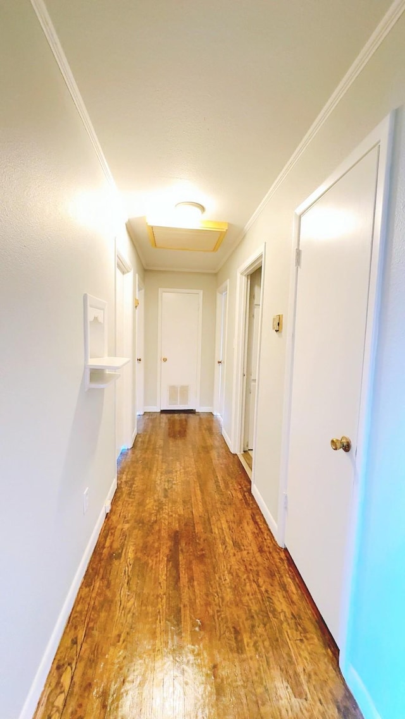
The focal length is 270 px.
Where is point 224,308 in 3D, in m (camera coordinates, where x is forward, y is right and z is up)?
(4.00, 0.33, 0.75)

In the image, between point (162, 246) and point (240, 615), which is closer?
point (240, 615)

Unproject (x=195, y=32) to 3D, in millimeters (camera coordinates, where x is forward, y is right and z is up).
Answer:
(968, -26, 1155)

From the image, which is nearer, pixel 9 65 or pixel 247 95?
pixel 9 65

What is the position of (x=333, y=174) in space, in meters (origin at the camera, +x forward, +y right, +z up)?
(1.20, 0.57, 0.81)

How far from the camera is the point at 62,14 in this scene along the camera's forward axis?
3.01 ft

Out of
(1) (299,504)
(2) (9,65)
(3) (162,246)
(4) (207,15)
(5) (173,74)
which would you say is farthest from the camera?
(3) (162,246)

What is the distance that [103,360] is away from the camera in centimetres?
161

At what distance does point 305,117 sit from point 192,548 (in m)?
2.43

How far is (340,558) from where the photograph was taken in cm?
112

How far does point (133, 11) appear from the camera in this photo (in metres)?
0.90

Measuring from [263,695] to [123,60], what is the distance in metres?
2.47

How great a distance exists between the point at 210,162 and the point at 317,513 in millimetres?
2034

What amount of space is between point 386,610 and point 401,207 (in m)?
1.28

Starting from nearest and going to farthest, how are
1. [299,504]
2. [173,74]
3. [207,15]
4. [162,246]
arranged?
[207,15] < [173,74] < [299,504] < [162,246]

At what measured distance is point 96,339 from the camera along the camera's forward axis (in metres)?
1.63

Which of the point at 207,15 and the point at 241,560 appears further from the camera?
the point at 241,560

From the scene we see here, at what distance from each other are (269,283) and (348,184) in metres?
0.92

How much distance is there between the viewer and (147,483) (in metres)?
2.41

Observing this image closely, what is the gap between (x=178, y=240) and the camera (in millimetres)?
2850

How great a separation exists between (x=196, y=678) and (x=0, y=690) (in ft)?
2.23

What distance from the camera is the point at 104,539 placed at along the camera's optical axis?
5.75ft

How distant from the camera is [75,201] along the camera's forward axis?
127 cm
